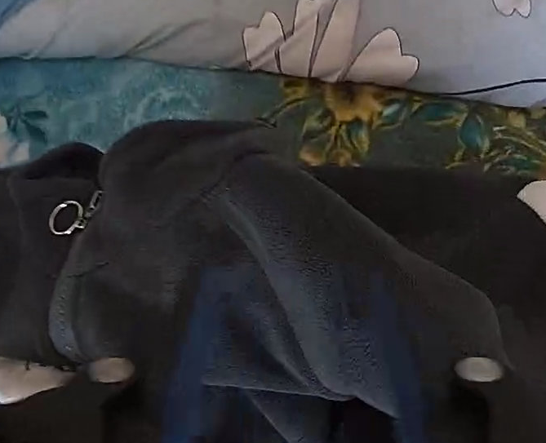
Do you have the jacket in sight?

Yep

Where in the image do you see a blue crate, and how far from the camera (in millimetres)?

I can't find the blue crate in this picture.

